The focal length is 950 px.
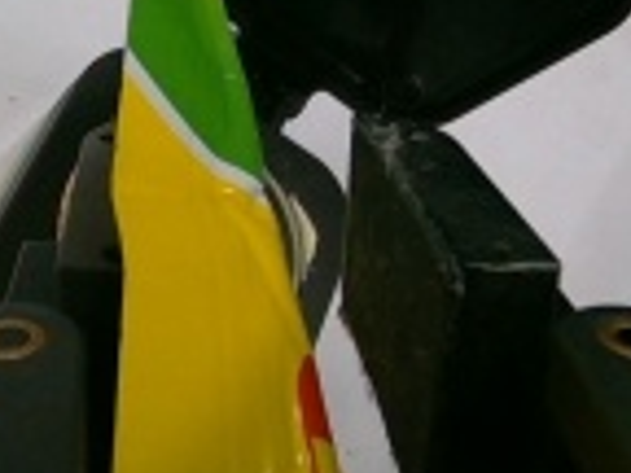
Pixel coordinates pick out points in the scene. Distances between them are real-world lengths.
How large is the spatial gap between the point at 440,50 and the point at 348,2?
22mm

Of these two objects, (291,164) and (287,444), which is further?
(291,164)

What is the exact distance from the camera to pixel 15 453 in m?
0.062

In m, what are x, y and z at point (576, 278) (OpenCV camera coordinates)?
(0.097, 0.015, 0.384)

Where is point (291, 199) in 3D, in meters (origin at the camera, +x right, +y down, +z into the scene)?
(-0.006, -0.009, 0.216)

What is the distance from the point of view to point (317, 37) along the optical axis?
0.208m

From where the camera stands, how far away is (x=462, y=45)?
20.0cm

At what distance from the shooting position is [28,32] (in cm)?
27.7

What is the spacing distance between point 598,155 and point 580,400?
34.6 centimetres

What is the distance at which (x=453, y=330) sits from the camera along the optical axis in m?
0.083

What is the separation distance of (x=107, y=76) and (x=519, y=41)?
3.33 inches

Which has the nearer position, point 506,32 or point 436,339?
point 436,339

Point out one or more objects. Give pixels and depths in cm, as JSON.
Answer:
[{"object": "bag", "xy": [203, 313], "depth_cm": 8.5}]

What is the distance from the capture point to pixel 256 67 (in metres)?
0.219

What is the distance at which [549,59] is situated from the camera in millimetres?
194

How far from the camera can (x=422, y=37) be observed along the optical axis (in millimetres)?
202

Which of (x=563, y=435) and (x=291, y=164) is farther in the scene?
(x=291, y=164)

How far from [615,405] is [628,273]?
13.49 inches
